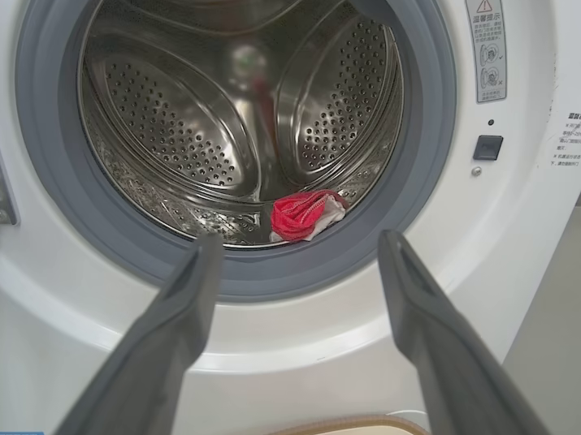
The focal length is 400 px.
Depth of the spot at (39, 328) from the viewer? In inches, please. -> 13.6 inches
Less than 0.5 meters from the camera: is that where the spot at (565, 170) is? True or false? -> true
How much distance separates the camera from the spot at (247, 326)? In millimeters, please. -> 393 millimeters
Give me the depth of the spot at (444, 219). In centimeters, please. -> 35.0 centimeters
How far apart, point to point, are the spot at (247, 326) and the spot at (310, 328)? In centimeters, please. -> 6.1 centimeters
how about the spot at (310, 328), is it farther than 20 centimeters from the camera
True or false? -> true
